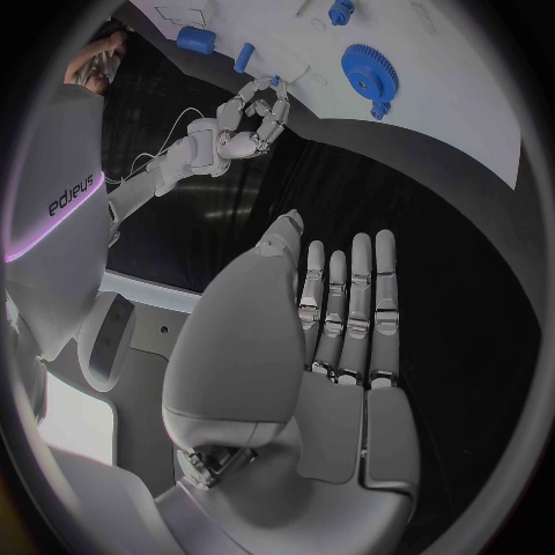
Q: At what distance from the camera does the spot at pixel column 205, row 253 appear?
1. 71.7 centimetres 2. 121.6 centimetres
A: 2
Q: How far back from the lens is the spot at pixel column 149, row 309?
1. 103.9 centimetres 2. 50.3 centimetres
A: 1
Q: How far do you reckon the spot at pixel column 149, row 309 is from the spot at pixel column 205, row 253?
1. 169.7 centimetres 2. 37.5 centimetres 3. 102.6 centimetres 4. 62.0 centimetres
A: 4
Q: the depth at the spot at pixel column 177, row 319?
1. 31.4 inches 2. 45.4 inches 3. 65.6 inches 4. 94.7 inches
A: 2
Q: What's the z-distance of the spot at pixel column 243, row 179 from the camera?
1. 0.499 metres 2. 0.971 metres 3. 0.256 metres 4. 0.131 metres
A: 2
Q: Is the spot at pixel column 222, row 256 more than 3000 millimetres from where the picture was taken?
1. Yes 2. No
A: 2
